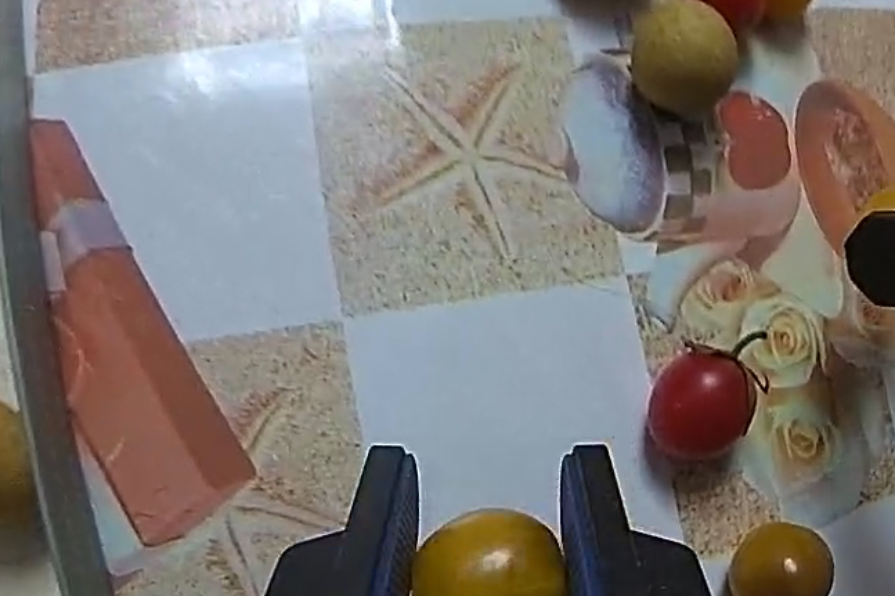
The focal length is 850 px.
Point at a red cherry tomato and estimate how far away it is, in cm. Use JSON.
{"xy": [700, 396], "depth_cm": 16.6}
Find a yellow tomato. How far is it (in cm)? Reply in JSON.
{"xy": [493, 571], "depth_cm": 10.6}
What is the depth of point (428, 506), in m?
0.167
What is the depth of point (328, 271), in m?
0.176
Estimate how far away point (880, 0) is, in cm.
23.1
